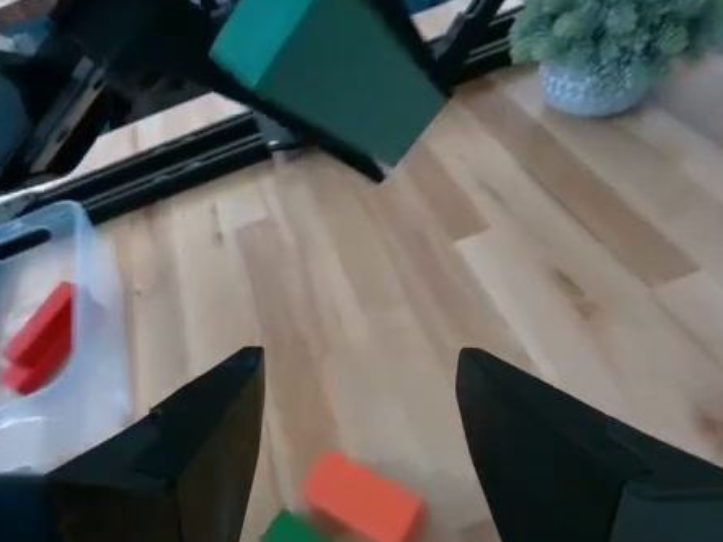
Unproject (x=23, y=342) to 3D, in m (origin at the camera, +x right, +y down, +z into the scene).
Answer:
(-0.264, 0.055, 0.391)

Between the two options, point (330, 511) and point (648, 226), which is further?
point (648, 226)

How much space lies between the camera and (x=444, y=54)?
534 mm

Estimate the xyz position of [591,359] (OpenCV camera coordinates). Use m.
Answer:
(0.140, 0.055, 0.332)

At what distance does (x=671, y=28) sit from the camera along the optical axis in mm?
390

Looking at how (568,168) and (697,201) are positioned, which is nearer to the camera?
(697,201)

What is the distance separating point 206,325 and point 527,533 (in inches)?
14.25

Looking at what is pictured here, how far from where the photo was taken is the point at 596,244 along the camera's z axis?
0.39m

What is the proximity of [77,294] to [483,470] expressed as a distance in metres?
0.34

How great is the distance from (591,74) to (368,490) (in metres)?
0.36

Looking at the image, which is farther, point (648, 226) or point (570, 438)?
point (648, 226)

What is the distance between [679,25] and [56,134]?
1.359 ft

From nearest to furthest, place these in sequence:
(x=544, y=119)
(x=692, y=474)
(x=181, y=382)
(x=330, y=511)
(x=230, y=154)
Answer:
(x=692, y=474) → (x=330, y=511) → (x=181, y=382) → (x=544, y=119) → (x=230, y=154)

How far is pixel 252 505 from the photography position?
1.013 feet

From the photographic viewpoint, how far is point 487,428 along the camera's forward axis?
0.307 feet

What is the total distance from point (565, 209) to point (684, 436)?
0.613 ft

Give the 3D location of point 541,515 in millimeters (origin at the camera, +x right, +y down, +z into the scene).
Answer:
(26, 36, 78)

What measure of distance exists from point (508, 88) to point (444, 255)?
228 mm

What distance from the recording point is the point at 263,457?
328 millimetres

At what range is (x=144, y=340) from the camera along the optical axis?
415 millimetres

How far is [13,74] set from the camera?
0.15 metres

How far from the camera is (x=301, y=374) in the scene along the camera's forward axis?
1.197 ft

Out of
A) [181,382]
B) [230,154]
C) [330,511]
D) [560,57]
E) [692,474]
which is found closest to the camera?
[692,474]
